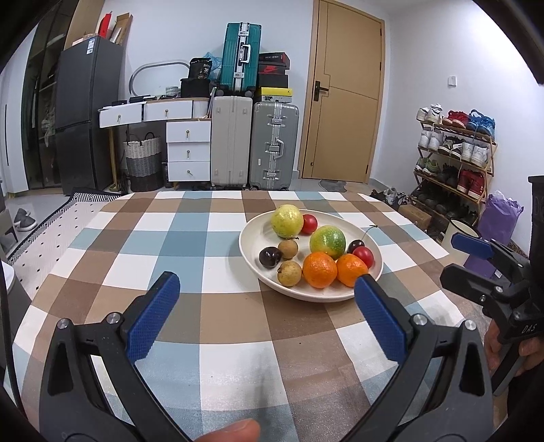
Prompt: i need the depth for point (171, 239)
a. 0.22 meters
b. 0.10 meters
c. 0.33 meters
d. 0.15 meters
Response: c

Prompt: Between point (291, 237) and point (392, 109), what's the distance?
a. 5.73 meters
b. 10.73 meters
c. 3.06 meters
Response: c

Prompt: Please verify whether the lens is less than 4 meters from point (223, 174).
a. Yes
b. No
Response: a

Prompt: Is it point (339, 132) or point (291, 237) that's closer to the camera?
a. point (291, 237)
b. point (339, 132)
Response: a

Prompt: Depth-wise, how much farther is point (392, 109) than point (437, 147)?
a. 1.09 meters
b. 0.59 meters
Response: a

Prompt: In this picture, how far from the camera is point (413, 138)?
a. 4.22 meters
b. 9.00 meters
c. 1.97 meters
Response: c

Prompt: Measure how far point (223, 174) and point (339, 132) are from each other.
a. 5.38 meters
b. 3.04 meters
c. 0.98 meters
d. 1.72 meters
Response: d

